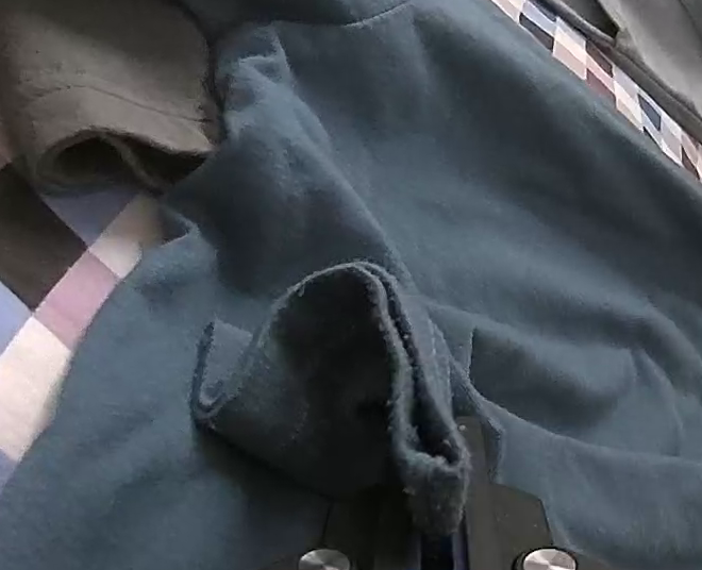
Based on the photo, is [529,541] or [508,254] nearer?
[529,541]

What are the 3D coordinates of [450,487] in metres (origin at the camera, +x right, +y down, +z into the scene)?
(0.014, 0.029, 0.090)

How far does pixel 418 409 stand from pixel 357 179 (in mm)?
92

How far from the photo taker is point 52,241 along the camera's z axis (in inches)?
4.67

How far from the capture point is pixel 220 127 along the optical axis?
14.6 centimetres

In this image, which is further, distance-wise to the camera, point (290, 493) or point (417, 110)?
point (417, 110)

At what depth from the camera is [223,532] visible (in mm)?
103

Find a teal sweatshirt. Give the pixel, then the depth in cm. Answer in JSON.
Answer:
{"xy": [440, 128], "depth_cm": 19.4}

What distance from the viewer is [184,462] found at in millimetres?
105

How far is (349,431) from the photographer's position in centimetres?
11.2

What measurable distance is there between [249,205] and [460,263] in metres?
0.074

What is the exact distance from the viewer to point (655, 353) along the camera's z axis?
23.4cm

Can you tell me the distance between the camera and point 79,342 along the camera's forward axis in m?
0.107

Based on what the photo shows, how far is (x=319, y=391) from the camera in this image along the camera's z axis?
113 mm

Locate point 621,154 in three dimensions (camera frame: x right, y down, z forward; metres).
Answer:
(0.099, -0.048, 0.224)

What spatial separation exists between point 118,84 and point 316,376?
75mm

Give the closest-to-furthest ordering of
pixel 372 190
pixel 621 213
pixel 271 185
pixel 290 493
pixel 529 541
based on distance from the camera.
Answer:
pixel 529 541 → pixel 290 493 → pixel 271 185 → pixel 372 190 → pixel 621 213
